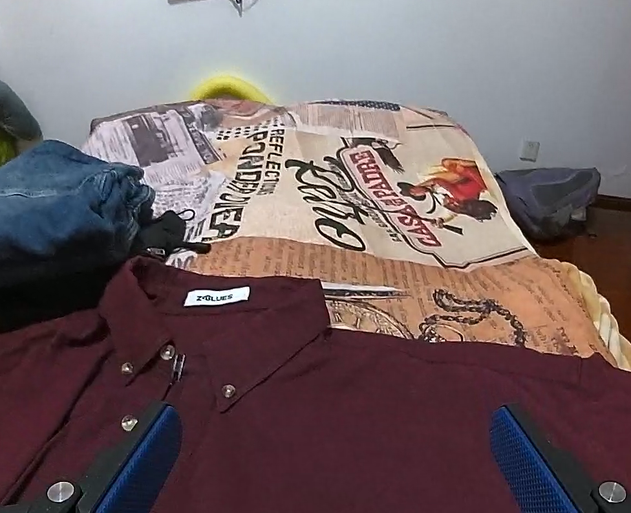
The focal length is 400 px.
**Question:** If you measured straight from the spot at pixel <260, 12> to the spot at pixel <587, 266> with a ruler, what would you get? Round it. Use a full sentence.
**Answer:** The actual distance between the spot at pixel <260, 12> and the spot at pixel <587, 266> is close to 148 centimetres.

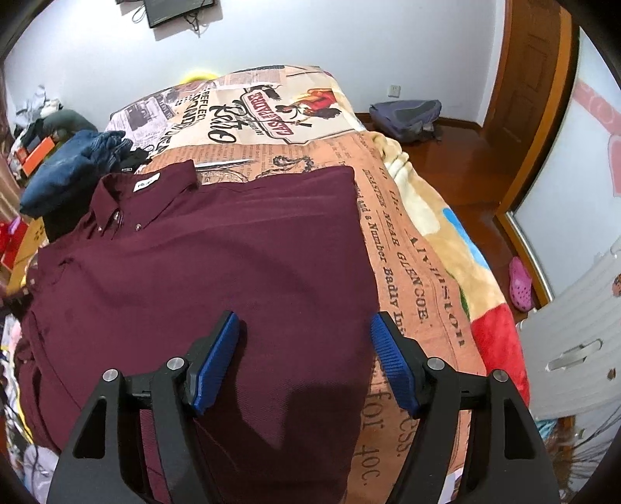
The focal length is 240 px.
**Question:** If you measured straight from the spot at pixel <143, 312> to the spot at pixel <281, 422> with a ruler, what would you get? Round it. Use a full sentence.
**Answer:** The actual distance between the spot at pixel <143, 312> and the spot at pixel <281, 422> is close to 11 centimetres.

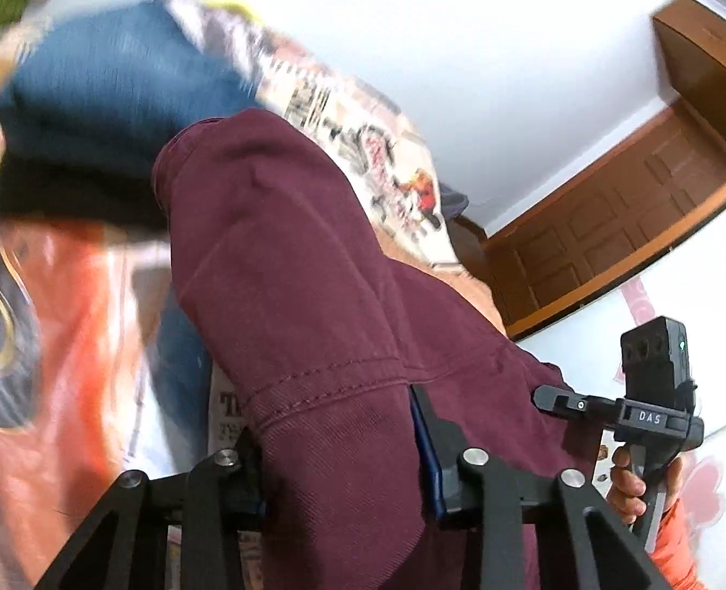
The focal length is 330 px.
**Question:** If you measured straight from the spot at pixel <401, 191> to the spot at pixel <429, 459> with a ruler, what would you get? Round it. Use a full sentence.
**Answer:** The actual distance between the spot at pixel <401, 191> and the spot at pixel <429, 459> is close to 65 centimetres.

